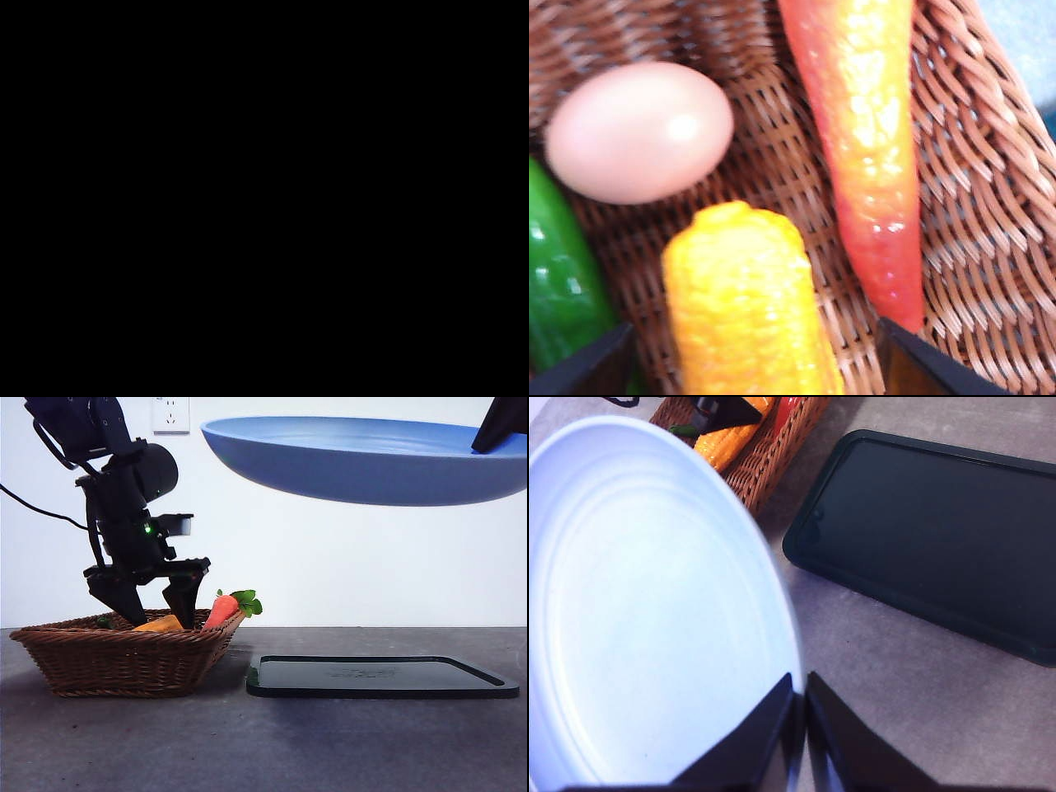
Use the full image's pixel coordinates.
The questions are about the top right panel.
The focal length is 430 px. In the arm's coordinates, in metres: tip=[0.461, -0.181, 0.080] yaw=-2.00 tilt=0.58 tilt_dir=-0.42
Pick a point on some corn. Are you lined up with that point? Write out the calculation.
Corn: at (750, 332)
Going straight down, the gripper lands at: (760, 331)
Error right in the picture ≈ -0.003 m
Error up in the picture ≈ 0.000 m
Picture right, in the arm's axes = (cos(yaw), sin(yaw)) = (cos(-2.00), sin(-2.00)) = (-0.416, -0.909)
Picture up, in the arm's axes = (-sin(yaw), cos(yaw)) = (0.909, -0.416)
Move = error right × picture right + error up × picture up = -0.003 × (-0.416, -0.909) + 0.000 × (0.909, -0.416) = (0.001, 0.003) m
Target = tip + move = (0.461, -0.181) + (0.001, 0.003) = (0.462, -0.178) m
Distance to move = √(0.001² + 0.003²) = 0.003 m
Lined up (within 0.02 m)? 0.003 < 0.02, so yes
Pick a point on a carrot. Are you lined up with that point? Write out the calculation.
Carrot: at (865, 150)
Going straight down, the gripper lands at: (760, 331)
Error right in the picture ≈ 0.031 m
Error up in the picture ≈ 0.052 m
Picture right, in the arm's axes = (cos(yaw), sin(yaw)) = (cos(-2.00), sin(-2.00)) = (-0.416, -0.909)
Picture up, in the arm's axes = (-sin(yaw), cos(yaw)) = (0.909, -0.416)
Move = error right × picture right + error up × picture up = 0.031 × (-0.416, -0.909) + 0.052 × (0.909, -0.416) = (0.034, -0.050) m
Target = tip + move = (0.461, -0.181) + (0.034, -0.050) = (0.495, -0.231) m
Distance to move = √(0.034² + (-0.050)²) = 0.060 m
Lined up (within 0.02 m)? 0.060 ≥ 0.02, so no
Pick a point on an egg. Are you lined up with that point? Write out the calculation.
Egg: at (640, 131)
Going straight down, the gripper lands at: (760, 331)
Error right in the picture ≈ -0.036 m
Error up in the picture ≈ 0.059 m
Picture right, in the arm's axes = (cos(yaw), sin(yaw)) = (cos(-2.00), sin(-2.00)) = (-0.416, -0.909)
Picture up, in the arm's axes = (-sin(yaw), cos(yaw)) = (0.909, -0.416)
Move = error right × picture right + error up × picture up = -0.036 × (-0.416, -0.909) + 0.059 × (0.909, -0.416) = (0.069, 0.008) m
Target = tip + move = (0.461, -0.181) + (0.069, 0.008) = (0.530, -0.173) m
Distance to move = √(0.069² + 0.008²) = 0.069 m
Lined up (within 0.02 m)? 0.069 ≥ 0.02, so no
